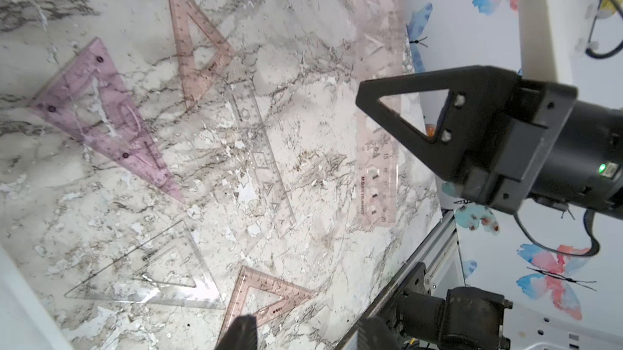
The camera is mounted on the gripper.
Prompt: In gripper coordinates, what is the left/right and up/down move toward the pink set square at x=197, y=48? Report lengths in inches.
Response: 4 to the left and 2 up

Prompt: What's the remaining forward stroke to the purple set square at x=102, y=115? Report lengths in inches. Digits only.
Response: 6

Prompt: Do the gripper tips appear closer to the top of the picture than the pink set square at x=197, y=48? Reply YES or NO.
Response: NO.

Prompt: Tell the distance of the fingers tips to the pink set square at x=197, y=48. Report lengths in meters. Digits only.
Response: 0.25

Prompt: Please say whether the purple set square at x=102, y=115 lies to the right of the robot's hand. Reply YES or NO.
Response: NO.

